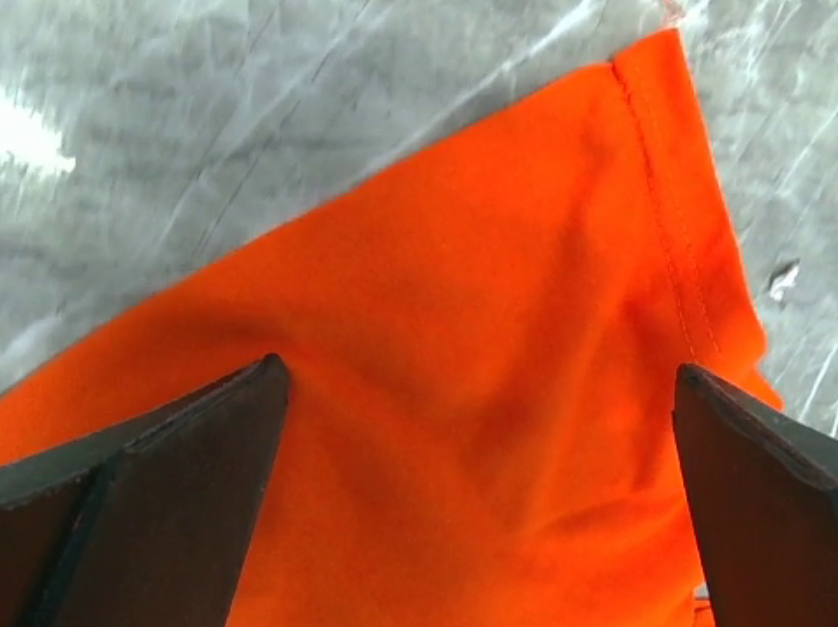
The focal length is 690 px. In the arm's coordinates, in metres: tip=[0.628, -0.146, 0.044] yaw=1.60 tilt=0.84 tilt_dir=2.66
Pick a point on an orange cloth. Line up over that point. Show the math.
Orange cloth: pixel (475, 545)
Going straight down, the gripper lands at: (441, 358)
Gap right in the picture ~ 0.009 m
Gap up in the picture ~ -0.050 m
Picture right, in the arm's axes = (cos(yaw), sin(yaw)) = (cos(1.60), sin(1.60)) = (-0.029, 1.000)
Picture up, in the arm's axes = (-sin(yaw), cos(yaw)) = (-1.000, -0.029)
Move = gap right * picture right + gap up * picture up = 0.009 * (-0.029, 1.000) + (-0.050) * (-1.000, -0.029) = (0.050, 0.010) m
Target = tip + move = (0.628, -0.146) + (0.050, 0.010) = (0.678, -0.136) m
Distance to move = sqrt(0.050**2 + 0.010**2) = 0.051 m
Lined up before moving (within 0.02 m)? 0.051 >= 0.02, so no
